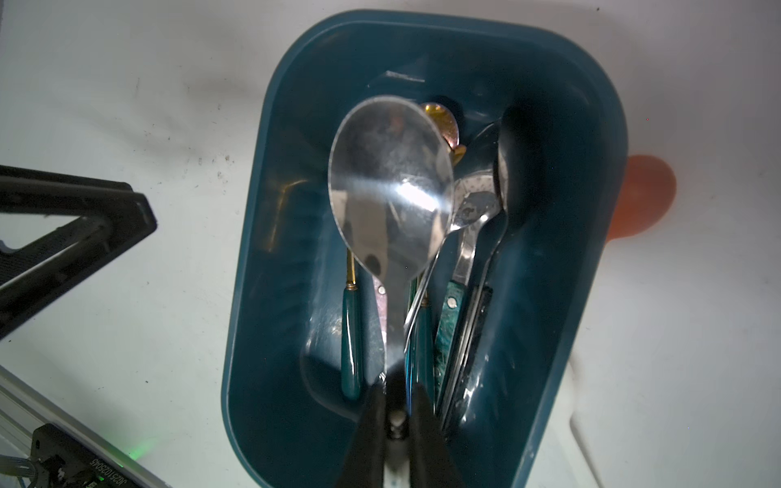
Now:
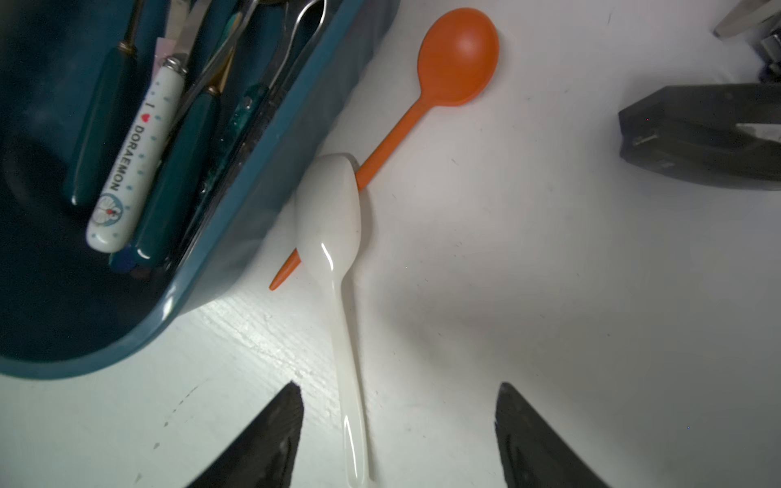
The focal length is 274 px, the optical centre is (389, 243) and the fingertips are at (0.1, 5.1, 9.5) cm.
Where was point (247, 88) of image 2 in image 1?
[445, 290]
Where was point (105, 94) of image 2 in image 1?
[350, 323]
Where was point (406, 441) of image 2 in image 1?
out of view
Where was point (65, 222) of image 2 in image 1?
[352, 414]
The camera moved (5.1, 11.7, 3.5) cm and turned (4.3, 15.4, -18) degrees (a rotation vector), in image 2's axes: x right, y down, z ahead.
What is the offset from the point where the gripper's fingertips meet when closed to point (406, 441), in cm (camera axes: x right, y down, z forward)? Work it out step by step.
Match in image 1: out of view, so can't triangulate
Depth by eye ≈ 15.5 cm
Right of the camera ≈ 1.0 cm
Down from the camera ≈ 10.5 cm
From the fingertips = (right, down, depth) − fingertips = (1.0, 10.5, 15.5) − (0.1, 5.1, 9.5) = (0.9, 5.4, 6.0) cm
Between the fingers? no
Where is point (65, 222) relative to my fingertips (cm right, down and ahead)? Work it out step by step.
Match in image 1: (352, 414)
Lens distortion: small, but non-square pixels can throw off triangulation
Depth by eye ≈ 13.4 cm
Right of the camera = (x − centre x) × depth ÷ focal length = (65 − 389) × 13.4 ÷ 274 = -15.8 cm
Down from the camera = (y − centre y) × depth ÷ focal length = (222 − 243) × 13.4 ÷ 274 = -1.0 cm
From the fingertips = (right, down, depth) − fingertips = (-15.8, -1.0, 13.4) − (0.1, 5.1, 9.5) = (-15.9, -6.1, 3.9) cm
Between the fingers? no
